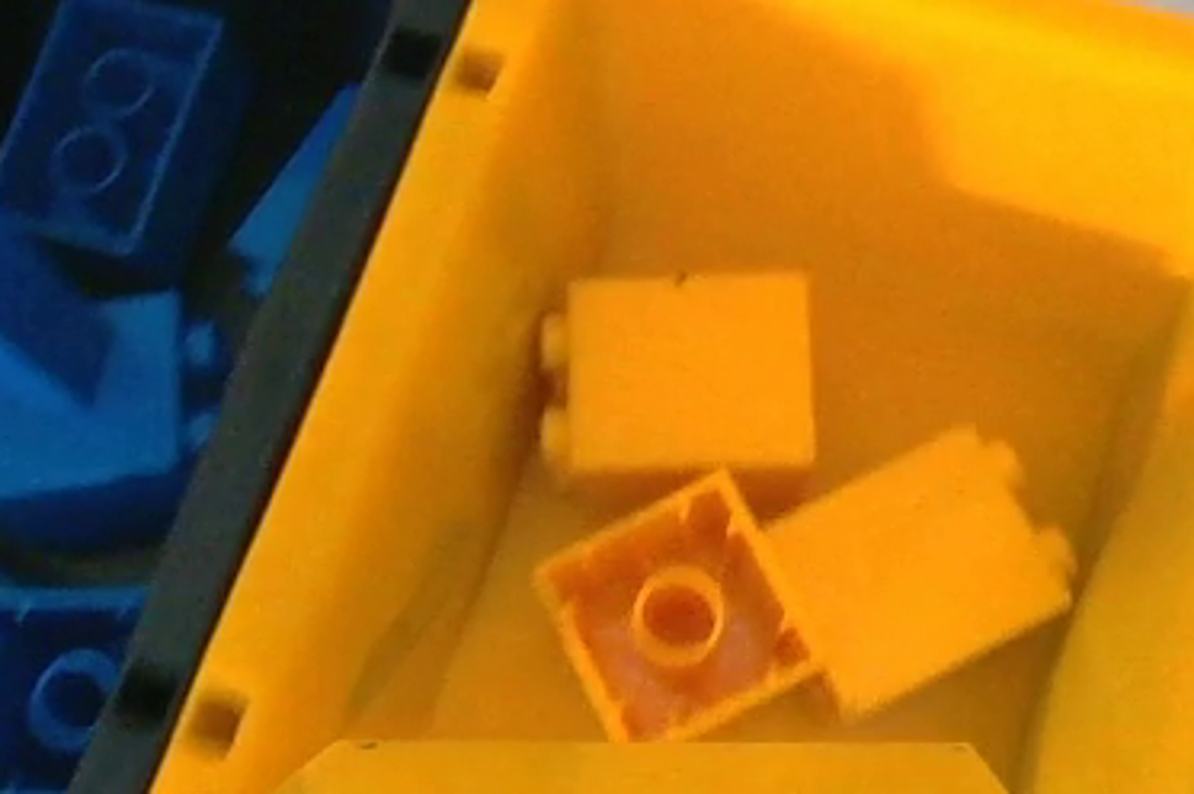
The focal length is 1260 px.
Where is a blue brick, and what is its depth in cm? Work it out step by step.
Position in the image: (113, 155)
Opposite edges: (77, 244), (175, 8)
Apparent size = √((175 − 77)² + (244 − 8)²) = 256 px
Physical size ≈ 4.7 cm
Depth = focal length × physical size / apparent size = 1260 × 4.7 / 256 = 23.1 cm
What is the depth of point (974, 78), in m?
0.169
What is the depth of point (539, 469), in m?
0.227
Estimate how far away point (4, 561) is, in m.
0.233
